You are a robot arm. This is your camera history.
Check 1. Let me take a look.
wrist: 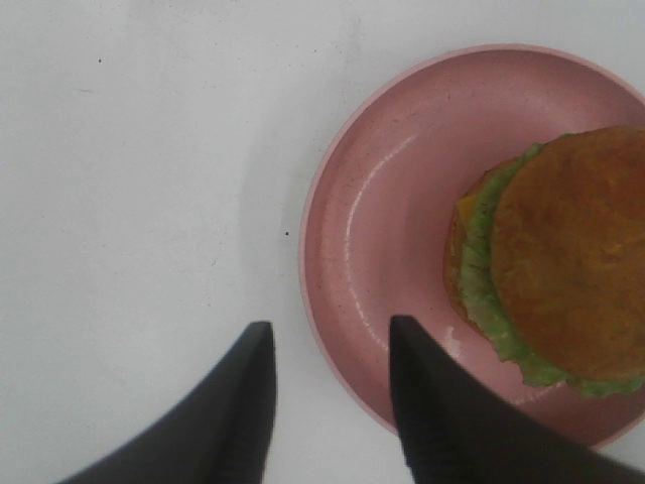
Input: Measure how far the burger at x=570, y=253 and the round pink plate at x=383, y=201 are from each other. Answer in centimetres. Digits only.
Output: 10.2
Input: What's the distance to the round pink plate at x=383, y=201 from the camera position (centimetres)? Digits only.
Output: 26.8
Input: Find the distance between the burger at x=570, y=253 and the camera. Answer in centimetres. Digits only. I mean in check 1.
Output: 18.7
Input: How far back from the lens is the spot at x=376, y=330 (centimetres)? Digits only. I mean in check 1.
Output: 11.0
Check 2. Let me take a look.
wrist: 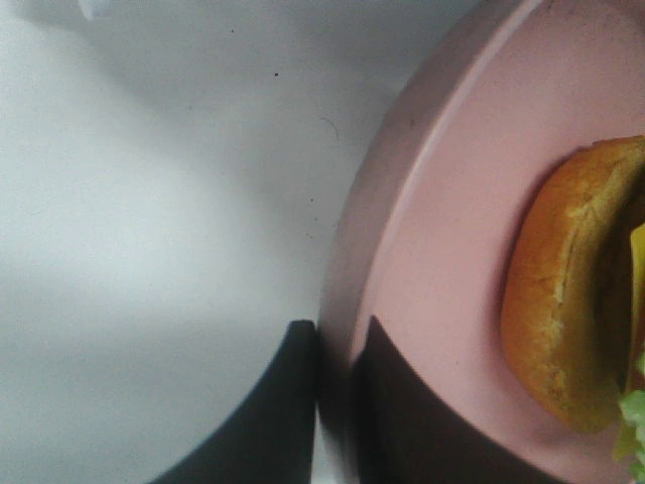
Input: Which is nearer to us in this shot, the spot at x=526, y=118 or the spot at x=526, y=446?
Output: spot at x=526, y=118
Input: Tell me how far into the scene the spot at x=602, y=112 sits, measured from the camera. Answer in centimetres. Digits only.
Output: 14.9
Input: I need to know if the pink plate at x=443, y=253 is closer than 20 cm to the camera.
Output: yes
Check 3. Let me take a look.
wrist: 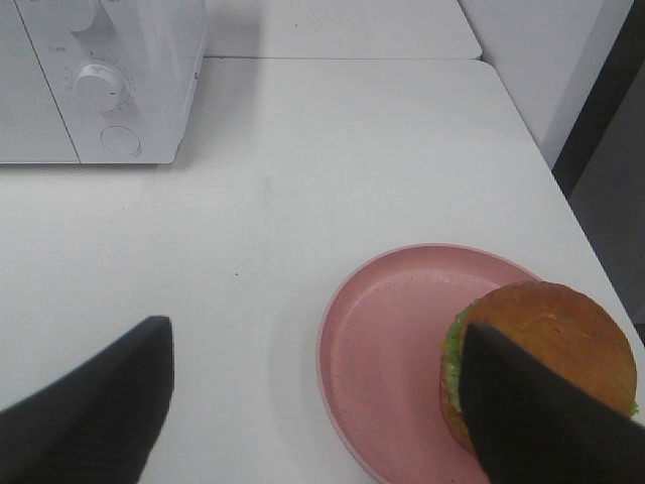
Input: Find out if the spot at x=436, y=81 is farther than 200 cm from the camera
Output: no
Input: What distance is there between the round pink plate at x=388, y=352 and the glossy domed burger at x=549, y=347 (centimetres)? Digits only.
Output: 13.1
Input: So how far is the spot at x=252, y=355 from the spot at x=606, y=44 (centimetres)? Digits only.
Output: 42.7
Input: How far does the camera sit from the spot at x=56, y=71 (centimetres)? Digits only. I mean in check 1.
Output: 26.1
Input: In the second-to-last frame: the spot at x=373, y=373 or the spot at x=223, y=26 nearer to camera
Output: spot at x=373, y=373
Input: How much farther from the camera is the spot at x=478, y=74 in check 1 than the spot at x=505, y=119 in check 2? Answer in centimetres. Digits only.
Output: 12.6
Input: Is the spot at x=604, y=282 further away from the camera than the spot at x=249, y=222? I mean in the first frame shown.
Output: no
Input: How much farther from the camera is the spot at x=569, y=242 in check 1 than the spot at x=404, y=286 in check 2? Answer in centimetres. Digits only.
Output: 5.4
